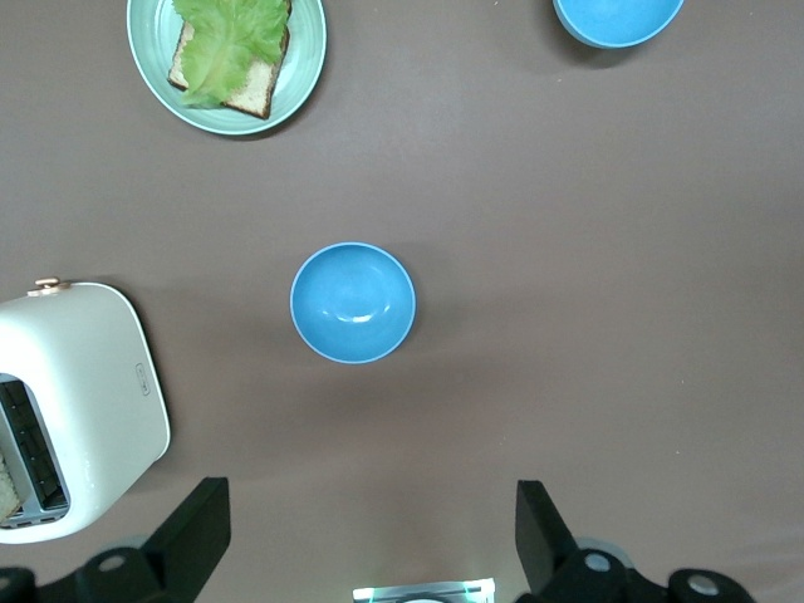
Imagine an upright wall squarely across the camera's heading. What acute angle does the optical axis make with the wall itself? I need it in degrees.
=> Approx. 12°
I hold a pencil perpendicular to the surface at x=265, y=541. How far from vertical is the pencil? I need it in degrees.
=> Approx. 0°
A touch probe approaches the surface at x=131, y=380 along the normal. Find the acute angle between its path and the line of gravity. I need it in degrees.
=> Approx. 89°
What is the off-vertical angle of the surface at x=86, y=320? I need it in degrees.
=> Approx. 1°
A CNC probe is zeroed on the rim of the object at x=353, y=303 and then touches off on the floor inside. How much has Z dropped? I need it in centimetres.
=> Approx. 3.7 cm
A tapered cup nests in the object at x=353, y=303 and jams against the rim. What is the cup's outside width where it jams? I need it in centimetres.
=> Approx. 12.6 cm
